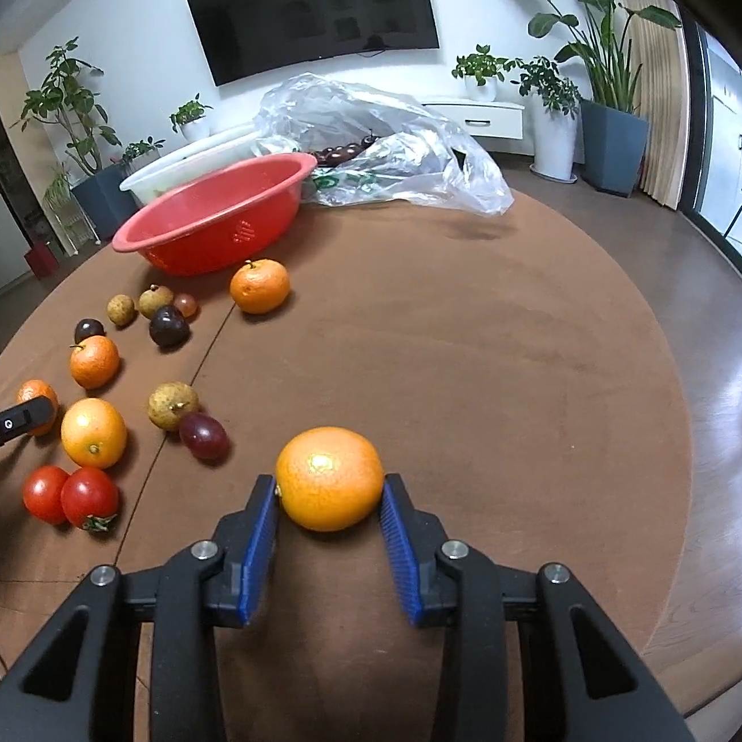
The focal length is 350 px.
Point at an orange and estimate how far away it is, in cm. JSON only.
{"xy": [327, 470], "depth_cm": 10.5}
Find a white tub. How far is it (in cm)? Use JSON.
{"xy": [226, 148], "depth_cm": 30.2}
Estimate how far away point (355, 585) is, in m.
0.110
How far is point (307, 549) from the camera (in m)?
0.121
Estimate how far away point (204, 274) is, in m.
0.273
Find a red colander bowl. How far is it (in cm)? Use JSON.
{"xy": [226, 214], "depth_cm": 19.9}
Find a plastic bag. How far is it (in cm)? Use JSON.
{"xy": [312, 112], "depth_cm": 30.4}
